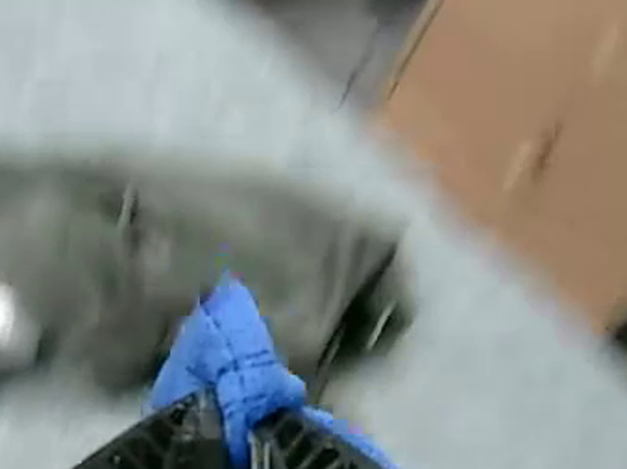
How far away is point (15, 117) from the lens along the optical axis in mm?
590

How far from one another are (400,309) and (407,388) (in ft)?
0.203

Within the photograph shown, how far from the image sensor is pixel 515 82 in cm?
122.2

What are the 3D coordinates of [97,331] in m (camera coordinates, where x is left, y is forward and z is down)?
(0.122, 0.466, 0.055)

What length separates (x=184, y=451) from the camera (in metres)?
0.114

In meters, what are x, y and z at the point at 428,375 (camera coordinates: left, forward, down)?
(-0.073, 0.534, 0.090)

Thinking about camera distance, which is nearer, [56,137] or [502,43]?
[56,137]

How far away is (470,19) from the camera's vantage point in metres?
1.223

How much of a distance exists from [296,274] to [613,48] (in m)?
0.748

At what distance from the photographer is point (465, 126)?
1314mm

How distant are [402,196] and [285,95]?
0.436 ft

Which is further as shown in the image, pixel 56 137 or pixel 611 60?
pixel 611 60

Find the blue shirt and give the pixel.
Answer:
(224, 362)

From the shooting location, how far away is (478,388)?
1.763 ft

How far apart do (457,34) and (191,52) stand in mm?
648

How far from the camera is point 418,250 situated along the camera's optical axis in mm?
608

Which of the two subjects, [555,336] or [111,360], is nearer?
[111,360]

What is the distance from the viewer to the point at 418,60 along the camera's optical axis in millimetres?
1313
